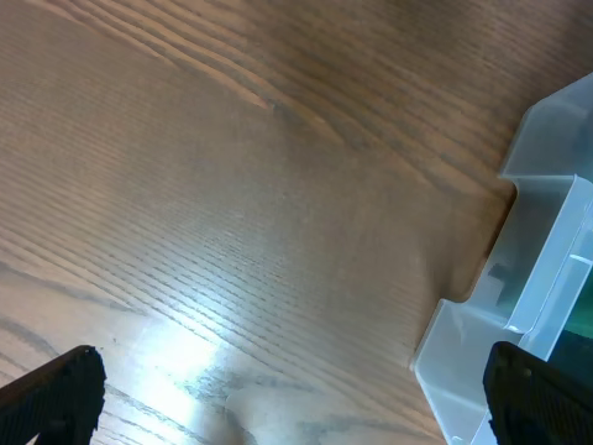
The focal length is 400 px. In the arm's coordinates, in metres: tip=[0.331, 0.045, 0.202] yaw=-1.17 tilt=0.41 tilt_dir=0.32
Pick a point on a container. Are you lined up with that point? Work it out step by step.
Container: at (586, 134)
Going straight down, the gripper lands at: (274, 253)
Error right in the picture ≈ 0.183 m
Error up in the picture ≈ 0.082 m
Picture right, in the arm's axes = (cos(yaw), sin(yaw)) = (cos(-1.17), sin(-1.17)) = (0.390, -0.921)
Picture up, in the arm's axes = (-sin(yaw), cos(yaw)) = (0.921, 0.390)
Move = error right × picture right + error up × picture up = 0.183 × (0.390, -0.921) + 0.082 × (0.921, 0.390) = (0.147, -0.137) m
Goal = tip + move = (0.331, 0.045) + (0.147, -0.137) = (0.478, -0.092) m
Distance to move = √(0.147² + (-0.137)²) = 0.201 m
Lined up (within 0.02 m)? 0.201 ≥ 0.02, so no
